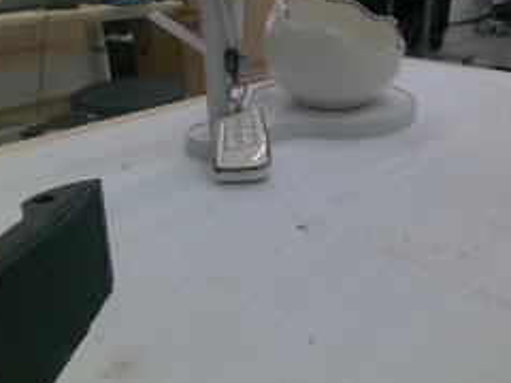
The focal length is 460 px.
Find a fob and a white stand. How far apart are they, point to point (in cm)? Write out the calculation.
Fob: pixel (241, 137), depth: about 35.0 cm
White stand: pixel (297, 122), depth: about 40.4 cm
Difference across the image: about 4.7 cm
Depth difference = 40.4 - 35.0 = 5.4 cm
Distance = sqrt(difference across the image^2 + depth difference^2) = sqrt(4.7^2 + 5.4^2) = 7.2 cm
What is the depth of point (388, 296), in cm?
21.8
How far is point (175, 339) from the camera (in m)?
0.194
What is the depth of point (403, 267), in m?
0.239
